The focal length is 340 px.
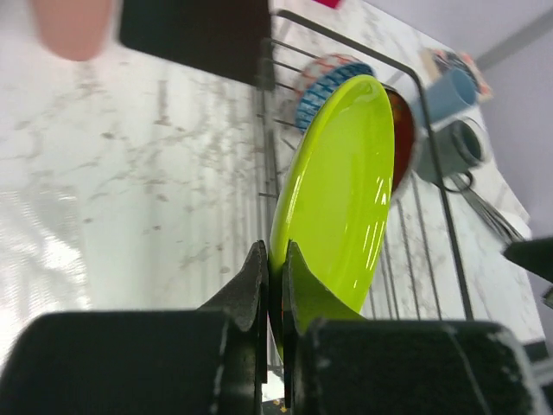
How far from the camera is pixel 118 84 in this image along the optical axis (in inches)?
14.83

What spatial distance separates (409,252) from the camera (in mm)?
539

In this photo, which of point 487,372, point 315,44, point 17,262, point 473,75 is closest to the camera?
point 487,372

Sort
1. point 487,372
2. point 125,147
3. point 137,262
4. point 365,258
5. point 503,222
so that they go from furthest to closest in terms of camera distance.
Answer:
point 503,222, point 125,147, point 137,262, point 365,258, point 487,372

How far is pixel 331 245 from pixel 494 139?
0.86 meters

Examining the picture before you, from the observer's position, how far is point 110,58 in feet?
1.25

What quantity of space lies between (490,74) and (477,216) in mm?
449

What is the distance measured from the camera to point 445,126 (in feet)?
1.85

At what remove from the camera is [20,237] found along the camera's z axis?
29.0cm

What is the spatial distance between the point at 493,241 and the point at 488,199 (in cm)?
9.0

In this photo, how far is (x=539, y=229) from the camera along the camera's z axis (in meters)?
0.76

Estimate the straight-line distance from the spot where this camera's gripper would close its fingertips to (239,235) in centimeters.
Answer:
25.4

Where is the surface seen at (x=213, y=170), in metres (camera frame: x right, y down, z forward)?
(-0.081, -0.046, 0.406)

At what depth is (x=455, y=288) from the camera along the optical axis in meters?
0.57

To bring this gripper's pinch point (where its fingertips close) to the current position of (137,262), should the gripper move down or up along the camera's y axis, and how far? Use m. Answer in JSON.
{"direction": "down", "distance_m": 0.034}

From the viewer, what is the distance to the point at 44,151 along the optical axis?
1.049ft

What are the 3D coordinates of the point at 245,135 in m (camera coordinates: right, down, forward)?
(-0.047, -0.097, 0.446)

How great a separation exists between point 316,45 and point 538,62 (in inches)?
23.10

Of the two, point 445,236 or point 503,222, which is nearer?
point 445,236

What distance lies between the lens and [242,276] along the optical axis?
0.340 ft

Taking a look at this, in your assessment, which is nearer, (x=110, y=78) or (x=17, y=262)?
(x=17, y=262)

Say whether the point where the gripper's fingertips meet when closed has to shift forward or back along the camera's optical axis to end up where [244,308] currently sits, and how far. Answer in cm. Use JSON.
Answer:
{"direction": "back", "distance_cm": 7.0}

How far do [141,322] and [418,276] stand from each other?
56.0 centimetres

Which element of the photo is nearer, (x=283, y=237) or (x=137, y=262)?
(x=283, y=237)

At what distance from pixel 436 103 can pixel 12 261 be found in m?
0.64

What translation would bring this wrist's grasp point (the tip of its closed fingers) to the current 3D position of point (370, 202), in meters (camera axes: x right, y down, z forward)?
(0.060, -0.023, 0.075)

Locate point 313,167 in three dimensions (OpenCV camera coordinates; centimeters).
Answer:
(1.6, -2.1, 16.8)
